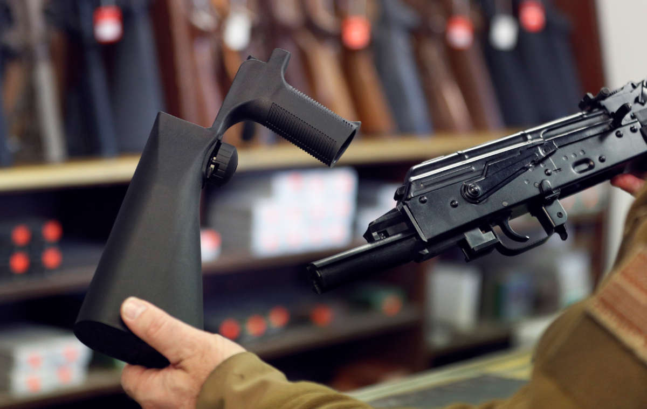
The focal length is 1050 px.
- the bump stock device distance to camera: 0.882m
- the trigger guard_width: 0.019m
- the pistol grip of bump stock measured length: 0.118m
